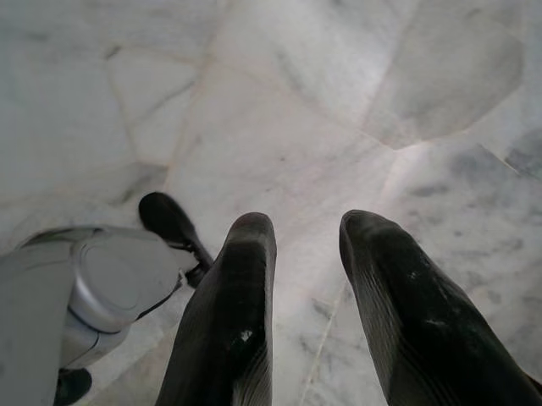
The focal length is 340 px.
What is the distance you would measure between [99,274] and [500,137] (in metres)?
0.726

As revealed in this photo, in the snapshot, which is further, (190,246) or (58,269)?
(190,246)

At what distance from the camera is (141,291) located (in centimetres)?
30.4

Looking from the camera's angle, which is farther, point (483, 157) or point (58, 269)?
point (483, 157)

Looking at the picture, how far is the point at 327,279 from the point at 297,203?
15.4 centimetres

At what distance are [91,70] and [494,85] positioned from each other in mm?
756

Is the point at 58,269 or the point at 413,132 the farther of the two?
the point at 413,132

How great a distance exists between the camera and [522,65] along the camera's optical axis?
0.660 m

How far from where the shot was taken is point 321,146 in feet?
2.086

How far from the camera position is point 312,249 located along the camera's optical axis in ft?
2.091

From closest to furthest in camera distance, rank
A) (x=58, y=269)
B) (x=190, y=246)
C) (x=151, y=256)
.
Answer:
(x=58, y=269)
(x=151, y=256)
(x=190, y=246)

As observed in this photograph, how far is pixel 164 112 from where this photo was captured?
0.616 m

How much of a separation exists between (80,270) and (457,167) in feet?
2.143

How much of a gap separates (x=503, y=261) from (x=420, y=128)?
12.21 inches

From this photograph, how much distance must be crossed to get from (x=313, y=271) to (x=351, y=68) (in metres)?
0.386

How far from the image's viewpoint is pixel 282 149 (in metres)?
0.632

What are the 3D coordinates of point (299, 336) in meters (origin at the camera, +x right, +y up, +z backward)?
(0.056, -0.254, -0.641)

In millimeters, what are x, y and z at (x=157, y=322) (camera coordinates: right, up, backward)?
(-204, -223, -624)

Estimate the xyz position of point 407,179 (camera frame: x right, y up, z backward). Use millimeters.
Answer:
(262, 40, -647)

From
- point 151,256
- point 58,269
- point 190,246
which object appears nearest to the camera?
point 58,269

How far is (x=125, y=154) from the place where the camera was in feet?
2.015

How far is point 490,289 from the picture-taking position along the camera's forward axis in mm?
664

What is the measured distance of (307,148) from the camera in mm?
634
